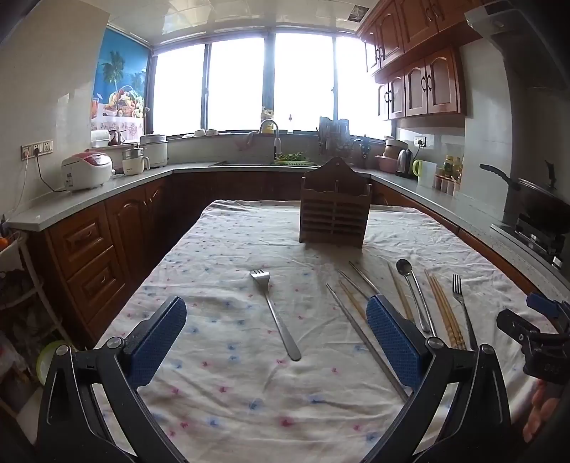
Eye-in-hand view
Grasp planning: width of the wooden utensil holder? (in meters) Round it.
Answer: 0.14
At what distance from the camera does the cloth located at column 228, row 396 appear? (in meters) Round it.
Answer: 0.16
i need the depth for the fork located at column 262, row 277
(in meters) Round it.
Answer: 0.33
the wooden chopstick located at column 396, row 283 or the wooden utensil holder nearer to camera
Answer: wooden chopstick
